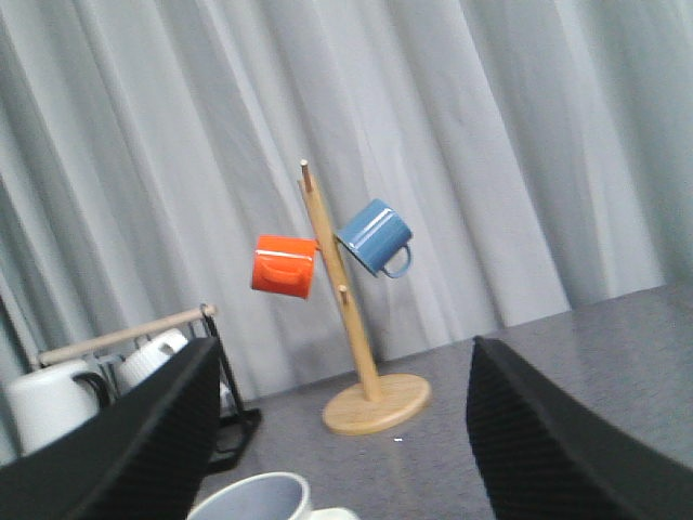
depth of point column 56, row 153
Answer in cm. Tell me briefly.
In camera coordinates, point column 56, row 153 has a depth of 80.0 centimeters.

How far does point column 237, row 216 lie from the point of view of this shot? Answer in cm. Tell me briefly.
The estimated depth of point column 237, row 216 from the camera is 83.7 centimeters.

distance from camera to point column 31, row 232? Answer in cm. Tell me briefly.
Along the camera's viewing axis, point column 31, row 232 is 82.9 centimeters out.

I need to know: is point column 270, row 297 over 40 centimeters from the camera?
Yes

